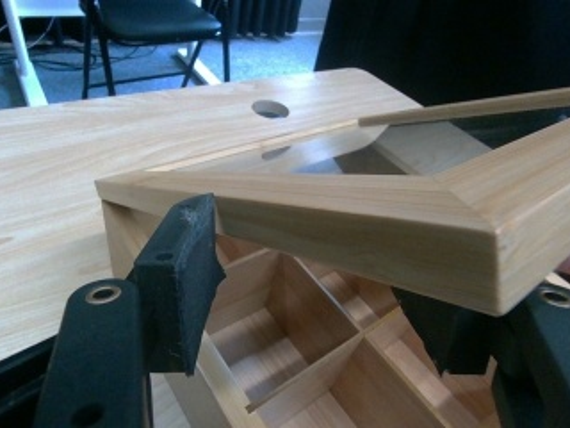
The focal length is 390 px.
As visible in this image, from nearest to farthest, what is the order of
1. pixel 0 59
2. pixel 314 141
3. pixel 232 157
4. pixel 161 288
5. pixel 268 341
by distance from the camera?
pixel 161 288 → pixel 268 341 → pixel 232 157 → pixel 314 141 → pixel 0 59

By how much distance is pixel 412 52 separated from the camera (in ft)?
4.553

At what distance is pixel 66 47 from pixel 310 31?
1.533 m

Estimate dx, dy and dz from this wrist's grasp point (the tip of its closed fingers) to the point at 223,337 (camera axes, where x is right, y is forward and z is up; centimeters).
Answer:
(-4.5, 13.9, -7.4)

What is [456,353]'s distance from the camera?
0.079m

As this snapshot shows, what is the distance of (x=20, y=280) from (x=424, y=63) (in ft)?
4.625

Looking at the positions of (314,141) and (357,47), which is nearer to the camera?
(314,141)

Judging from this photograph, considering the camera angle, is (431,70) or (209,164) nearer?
(209,164)

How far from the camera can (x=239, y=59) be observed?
209.2 cm

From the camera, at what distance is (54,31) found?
172.1 centimetres

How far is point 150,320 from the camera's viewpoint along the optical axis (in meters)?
0.074

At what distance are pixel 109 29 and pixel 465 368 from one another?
1242mm

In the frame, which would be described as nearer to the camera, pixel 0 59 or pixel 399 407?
pixel 399 407

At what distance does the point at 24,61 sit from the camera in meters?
1.445

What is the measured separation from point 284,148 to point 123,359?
25.9cm

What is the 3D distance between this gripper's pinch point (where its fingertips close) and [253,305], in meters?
0.160

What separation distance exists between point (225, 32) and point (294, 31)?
50.68 inches

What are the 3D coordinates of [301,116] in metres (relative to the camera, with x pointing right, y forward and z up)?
(0.021, 0.506, 0.127)

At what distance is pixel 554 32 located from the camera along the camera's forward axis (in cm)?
104.7

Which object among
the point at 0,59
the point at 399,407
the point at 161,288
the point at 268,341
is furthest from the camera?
the point at 0,59

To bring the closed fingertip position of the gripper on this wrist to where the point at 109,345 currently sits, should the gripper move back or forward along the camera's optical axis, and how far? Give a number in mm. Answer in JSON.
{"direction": "back", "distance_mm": 56}

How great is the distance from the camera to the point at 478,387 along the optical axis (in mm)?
243

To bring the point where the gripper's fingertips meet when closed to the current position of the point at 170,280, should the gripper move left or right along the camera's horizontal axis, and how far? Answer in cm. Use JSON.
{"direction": "left", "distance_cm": 2.7}

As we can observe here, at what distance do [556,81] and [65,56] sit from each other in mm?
1901

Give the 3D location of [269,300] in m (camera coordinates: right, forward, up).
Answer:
(-0.011, 0.267, -0.060)

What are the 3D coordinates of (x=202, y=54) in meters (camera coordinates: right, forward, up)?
(-0.433, 1.995, 0.831)

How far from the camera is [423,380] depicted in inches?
10.21
